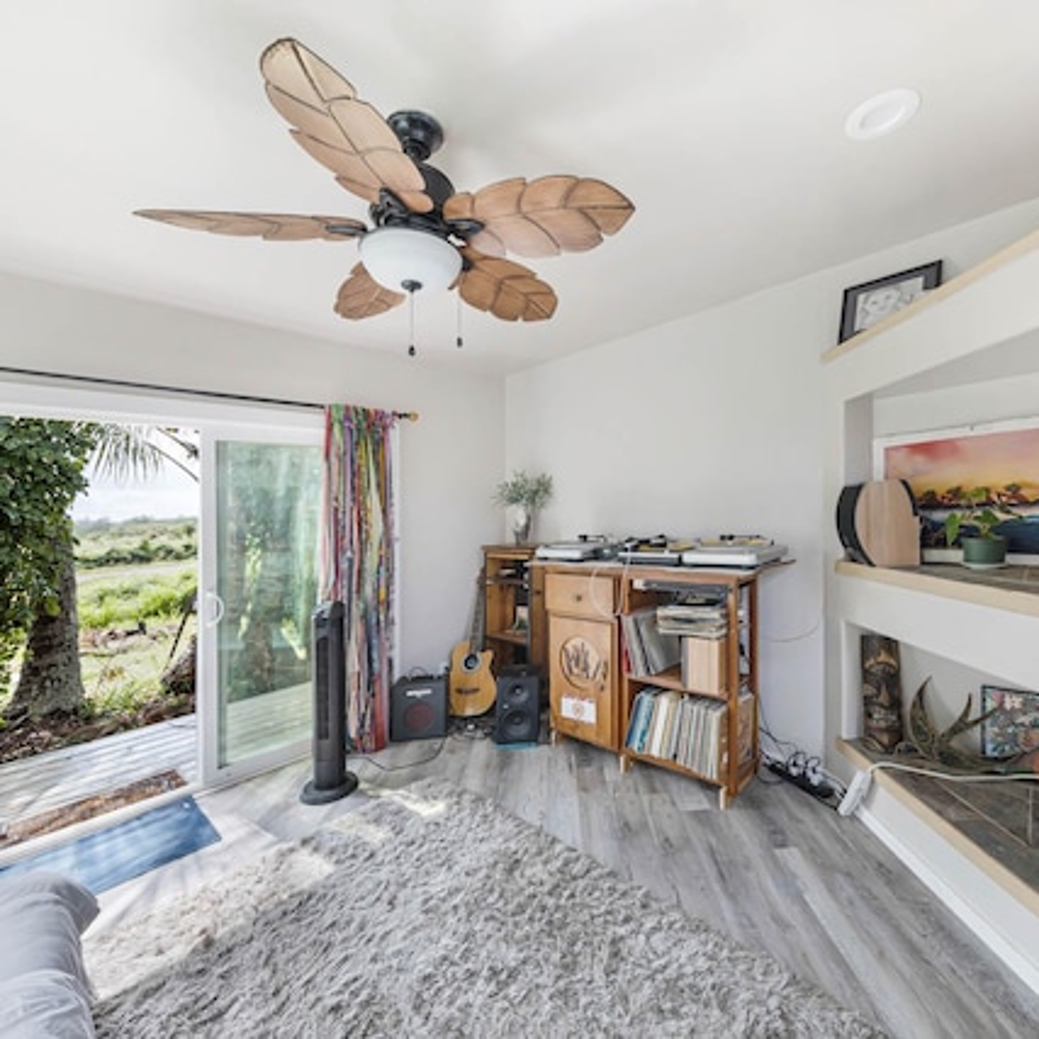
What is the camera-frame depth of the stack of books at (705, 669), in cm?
213.1
